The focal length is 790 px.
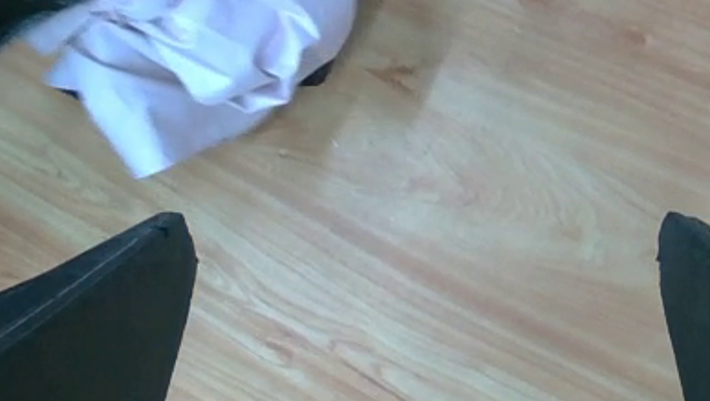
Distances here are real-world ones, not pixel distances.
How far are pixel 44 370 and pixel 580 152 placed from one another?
0.280 m

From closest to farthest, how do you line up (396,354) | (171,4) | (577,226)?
(171,4) → (577,226) → (396,354)

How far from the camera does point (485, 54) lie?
0.354 meters

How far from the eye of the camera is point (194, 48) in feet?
0.945

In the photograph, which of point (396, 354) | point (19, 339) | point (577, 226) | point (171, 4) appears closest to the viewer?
point (19, 339)

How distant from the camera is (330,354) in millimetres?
381

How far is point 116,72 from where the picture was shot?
30.1 cm

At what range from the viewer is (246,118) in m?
0.333

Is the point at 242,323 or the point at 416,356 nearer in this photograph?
the point at 416,356

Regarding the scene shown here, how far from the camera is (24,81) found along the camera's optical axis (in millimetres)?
446

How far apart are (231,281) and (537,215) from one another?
15.5 cm

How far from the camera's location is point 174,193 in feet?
1.351

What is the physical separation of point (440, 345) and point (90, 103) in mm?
182

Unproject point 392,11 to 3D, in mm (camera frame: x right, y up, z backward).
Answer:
(18, 90, -370)

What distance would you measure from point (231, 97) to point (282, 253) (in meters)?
0.110

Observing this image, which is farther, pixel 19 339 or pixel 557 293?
pixel 557 293

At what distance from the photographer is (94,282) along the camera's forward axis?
112mm

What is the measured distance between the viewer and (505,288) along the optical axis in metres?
0.351

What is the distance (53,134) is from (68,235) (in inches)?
2.18

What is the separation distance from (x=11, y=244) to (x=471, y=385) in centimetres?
26.3

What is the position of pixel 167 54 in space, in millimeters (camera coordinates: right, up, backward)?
(-68, 54, -292)

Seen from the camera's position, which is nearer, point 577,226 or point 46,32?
point 46,32

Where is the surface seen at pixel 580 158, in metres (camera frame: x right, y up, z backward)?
(0.100, 0.019, -0.339)
